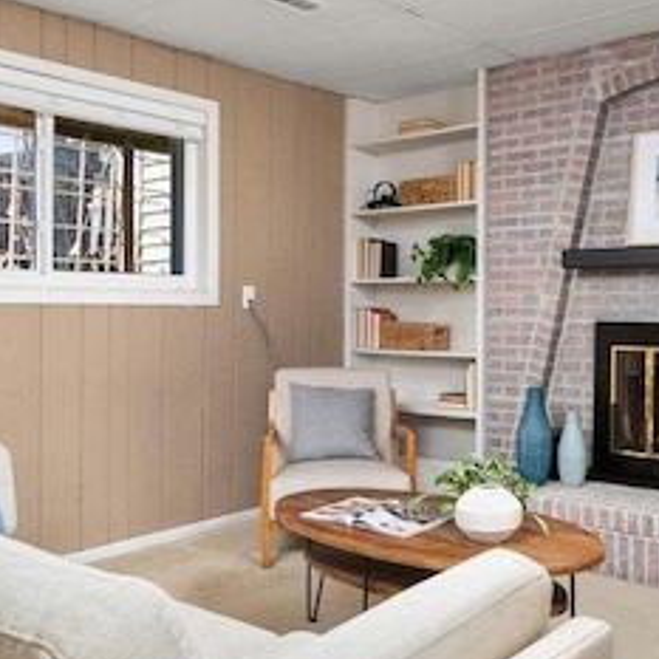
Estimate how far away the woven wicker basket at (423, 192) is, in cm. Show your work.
Edge pixels: (396, 194), (457, 187)
Real size ≈ 35.0 cm
Size in the image = √((457 - 396)² + (194 - 187)²) = 61 px
Focal length ≈ 850 px
Depth = focal length × real size / size in the image = 850 × 35.0 / 61 = 487.7 cm
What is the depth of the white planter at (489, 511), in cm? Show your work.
Edge pixels: (453, 515), (525, 515)
Real size ≈ 22.0 cm
Size in the image = 525 - 453 = 72 px
Depth = focal length × real size / size in the image = 850 × 22.0 / 72 = 259.7 cm
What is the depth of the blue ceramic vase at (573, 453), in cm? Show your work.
Edge pixels: (573, 410), (573, 487)
Real size ≈ 36.5 cm
Size in the image = 487 - 410 = 77 px
Depth = focal length × real size / size in the image = 850 × 36.5 / 77 = 402.9 cm
